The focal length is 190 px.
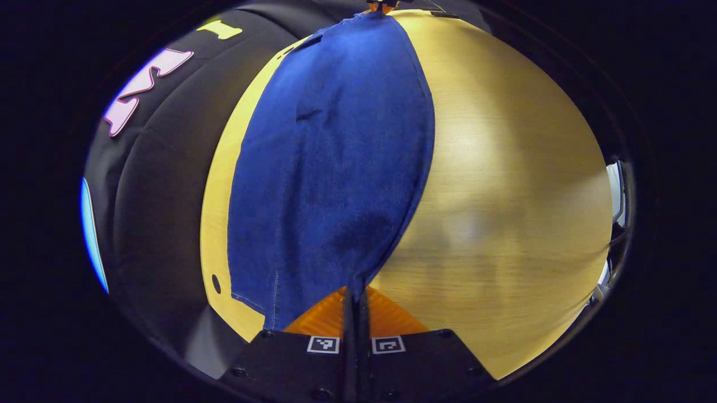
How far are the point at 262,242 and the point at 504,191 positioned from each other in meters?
0.255

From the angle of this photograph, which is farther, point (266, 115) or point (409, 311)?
point (266, 115)

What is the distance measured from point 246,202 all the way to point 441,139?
0.251 m

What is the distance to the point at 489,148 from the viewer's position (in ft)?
0.393

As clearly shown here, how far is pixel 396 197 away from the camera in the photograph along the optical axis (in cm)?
14.4

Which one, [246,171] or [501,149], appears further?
[246,171]

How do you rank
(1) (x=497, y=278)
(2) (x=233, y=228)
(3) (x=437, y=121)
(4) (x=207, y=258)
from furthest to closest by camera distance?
(4) (x=207, y=258) → (2) (x=233, y=228) → (3) (x=437, y=121) → (1) (x=497, y=278)

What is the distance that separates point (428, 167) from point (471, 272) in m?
0.100

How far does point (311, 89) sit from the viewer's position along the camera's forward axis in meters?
0.218

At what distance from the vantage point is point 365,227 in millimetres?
148

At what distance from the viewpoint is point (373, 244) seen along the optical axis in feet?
0.468

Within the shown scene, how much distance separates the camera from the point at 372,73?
0.178 metres

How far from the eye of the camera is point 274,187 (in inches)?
8.08

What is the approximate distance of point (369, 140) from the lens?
6.44 inches

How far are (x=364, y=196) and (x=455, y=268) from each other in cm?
9.9

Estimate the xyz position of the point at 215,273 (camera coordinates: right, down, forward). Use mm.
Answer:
(-295, 166, 268)

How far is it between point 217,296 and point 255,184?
318 millimetres

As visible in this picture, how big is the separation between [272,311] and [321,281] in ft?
0.300

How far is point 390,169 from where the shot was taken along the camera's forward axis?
0.151 metres

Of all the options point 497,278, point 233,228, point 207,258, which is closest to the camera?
point 497,278

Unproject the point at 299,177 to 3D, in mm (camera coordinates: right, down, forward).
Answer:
(-62, -30, 187)

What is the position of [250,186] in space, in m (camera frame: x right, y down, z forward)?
(-0.153, -0.025, 0.228)
